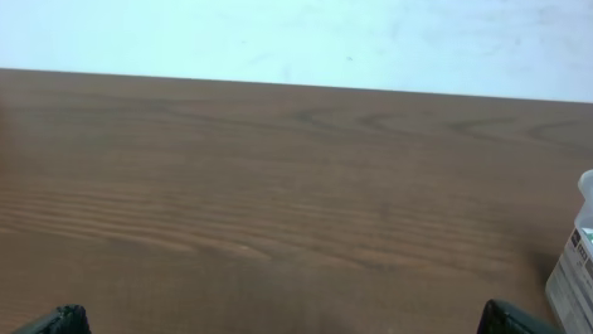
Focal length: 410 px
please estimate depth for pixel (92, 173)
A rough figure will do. The camera is 41 cm from pixel (92, 173).
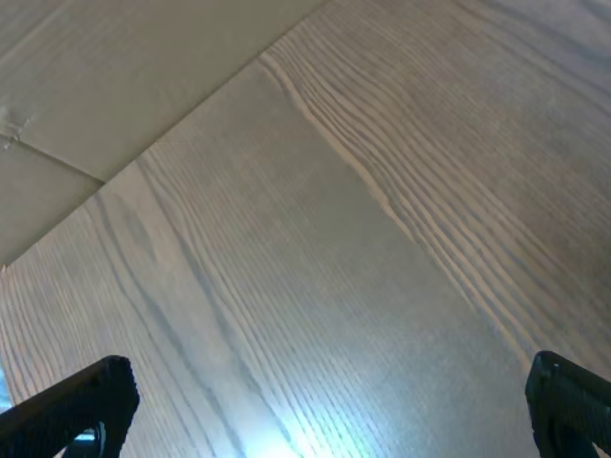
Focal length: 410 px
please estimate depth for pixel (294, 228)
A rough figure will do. The camera is 41 cm from pixel (294, 228).
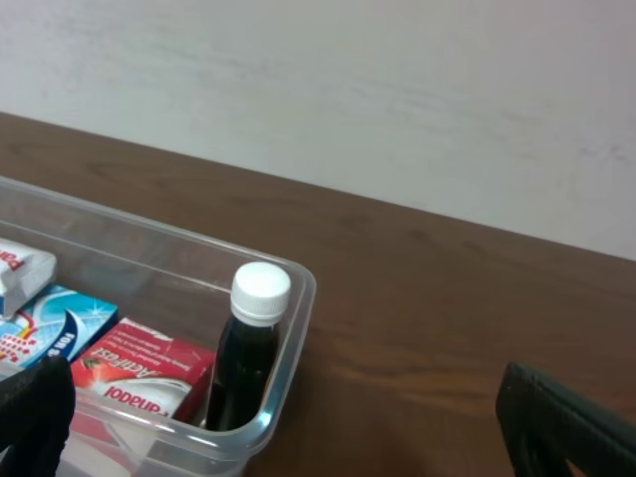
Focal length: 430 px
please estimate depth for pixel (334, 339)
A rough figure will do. The camera is 36 cm from pixel (334, 339).
